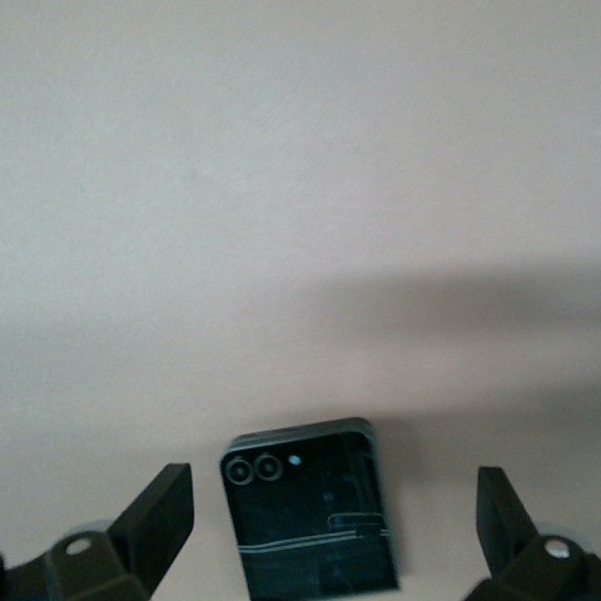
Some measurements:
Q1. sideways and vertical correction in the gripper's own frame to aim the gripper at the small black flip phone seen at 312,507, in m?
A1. left by 0.015m, then down by 0.038m

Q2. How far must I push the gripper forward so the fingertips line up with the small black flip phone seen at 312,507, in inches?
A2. 1.9in

